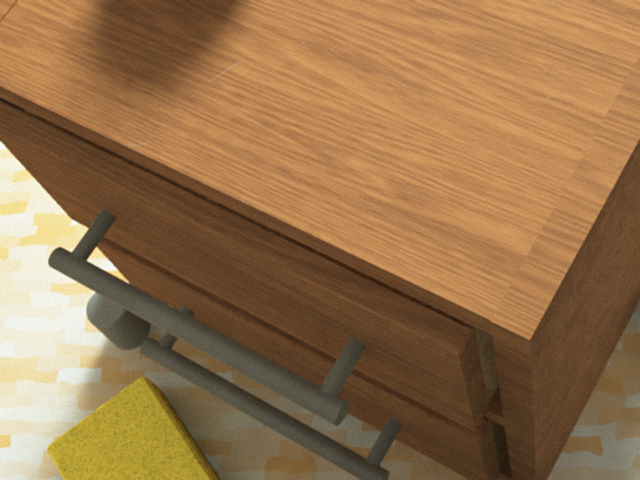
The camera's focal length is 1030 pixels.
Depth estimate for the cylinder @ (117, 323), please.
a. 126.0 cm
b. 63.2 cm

b

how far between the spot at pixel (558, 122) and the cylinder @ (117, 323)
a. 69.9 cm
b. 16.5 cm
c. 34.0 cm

c

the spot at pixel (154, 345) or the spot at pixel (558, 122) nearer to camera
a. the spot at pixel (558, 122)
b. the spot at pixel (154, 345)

a

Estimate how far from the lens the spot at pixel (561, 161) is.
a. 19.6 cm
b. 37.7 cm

b

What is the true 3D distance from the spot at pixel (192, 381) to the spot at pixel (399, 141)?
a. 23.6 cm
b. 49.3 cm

a

